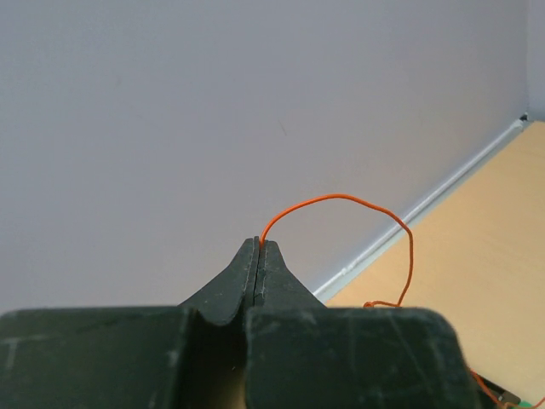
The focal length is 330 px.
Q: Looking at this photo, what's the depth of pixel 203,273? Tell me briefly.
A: Somewhere near 533 mm.
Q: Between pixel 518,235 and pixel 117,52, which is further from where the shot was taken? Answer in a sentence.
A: The more distant is pixel 518,235.
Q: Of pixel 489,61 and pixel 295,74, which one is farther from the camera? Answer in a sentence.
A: The more distant is pixel 489,61.
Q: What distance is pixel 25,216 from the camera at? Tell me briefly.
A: Depth: 385 mm.
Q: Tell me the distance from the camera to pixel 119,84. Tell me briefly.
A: Looks like 373 mm.
